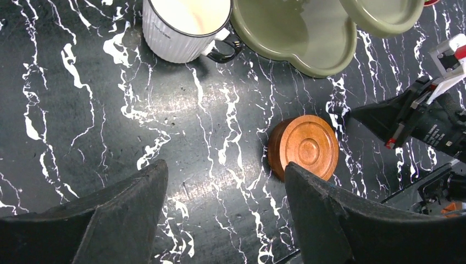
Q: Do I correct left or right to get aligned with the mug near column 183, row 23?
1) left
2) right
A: 1
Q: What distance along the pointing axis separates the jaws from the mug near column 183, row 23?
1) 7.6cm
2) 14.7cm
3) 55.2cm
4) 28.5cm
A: 2
